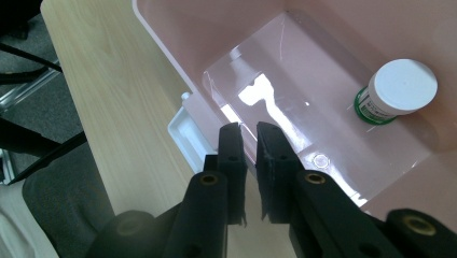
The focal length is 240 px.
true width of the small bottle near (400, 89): 0.04 m
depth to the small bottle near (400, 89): 0.17 m
